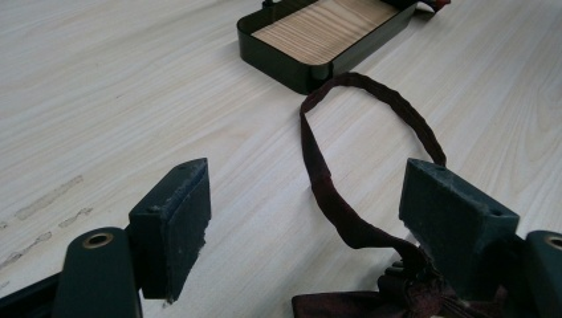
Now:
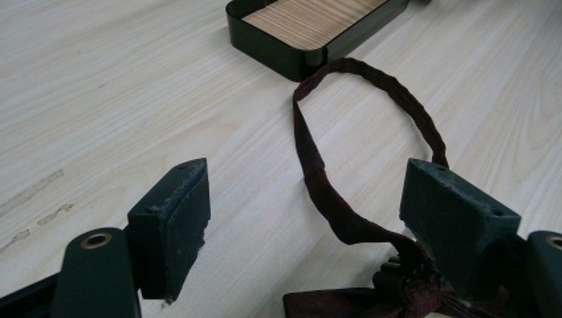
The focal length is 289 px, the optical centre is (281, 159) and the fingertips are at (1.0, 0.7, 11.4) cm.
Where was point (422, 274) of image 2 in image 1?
[424, 278]
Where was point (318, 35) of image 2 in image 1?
[325, 50]
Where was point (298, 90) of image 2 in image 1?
[306, 103]
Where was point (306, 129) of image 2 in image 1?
[313, 139]
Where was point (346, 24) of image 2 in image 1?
[351, 40]
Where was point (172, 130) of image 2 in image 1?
[185, 139]
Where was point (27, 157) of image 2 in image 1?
[48, 162]
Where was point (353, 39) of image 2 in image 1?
[357, 54]
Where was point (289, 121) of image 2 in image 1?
[296, 132]
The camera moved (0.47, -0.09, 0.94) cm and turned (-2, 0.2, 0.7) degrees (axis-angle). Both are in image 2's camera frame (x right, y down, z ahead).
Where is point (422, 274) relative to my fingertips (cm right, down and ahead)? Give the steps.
Same point in image 1: (424, 278)
Lens distortion: small
With the camera's turn undone = (424, 278) rotated by (2, -0.2, -0.7) degrees = (422, 264)
Disparity in y = 264 - 274 = -10 px
Pixels from centre = 264 - 159 = 105 px
Depth = (focal length * move down - pixels from centre * move ahead) / disparity = (289 * (-0.09) - 105 * 0.94) / (-10) = (-26.01 - 98.7) / (-10) = -124.71 / (-10) = 12.5 cm
Right of the camera: about 6.2 cm
Down from the camera: about 5.1 cm
Offset = (right, down, depth) - fingertips = (6.2, 5.1, 12.5) - (1.0, 0.7, 11.4) = (5.2, 4.4, 1.1) cm
If I closed now, would that point be between the fingertips? no
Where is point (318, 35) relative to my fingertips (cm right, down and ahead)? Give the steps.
Same point in image 1: (325, 50)
Lens distortion: small
With the camera's turn undone = (325, 50) rotated by (2, -0.2, -0.7) degrees = (323, 38)
Disparity in x = 323 - 318 = 5 px, too small to triangulate
Estimated depth: about 26.1 cm
Right of the camera = (x - centre x) * depth / focal length = (318 - 281) * 26.1 / 289 = 3.3 cm
Down from the camera = (y - centre y) * depth / focal length = (35 - 159) * 26.1 / 289 = -11.2 cm
Offset = (right, down, depth) - fingertips = (3.3, -11.2, 26.1) - (1.0, 0.7, 11.4) = (2.3, -11.9, 14.7) cm
If I closed now, would that point be between the fingertips? no
